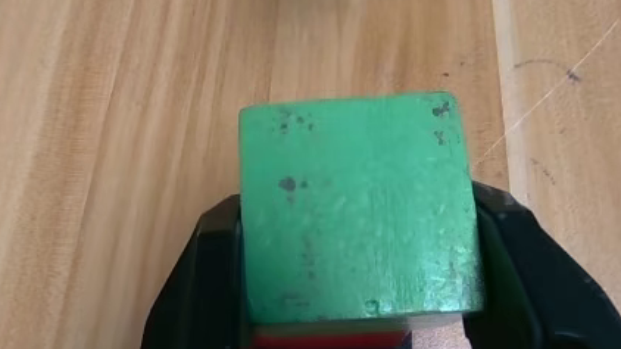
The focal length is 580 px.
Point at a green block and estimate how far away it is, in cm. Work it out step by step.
Position in the image: (362, 208)
Opposite edges: (241, 216), (473, 201)
Size in the image = √((473 - 241)² + (216 - 201)²) = 232 px
Physical size ≈ 4.0 cm
Distance = focal length × physical size / size in the image = 580 × 4.0 / 232 = 10.0 cm
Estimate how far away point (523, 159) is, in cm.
19.0
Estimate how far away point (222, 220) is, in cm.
10.7
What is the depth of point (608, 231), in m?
0.179
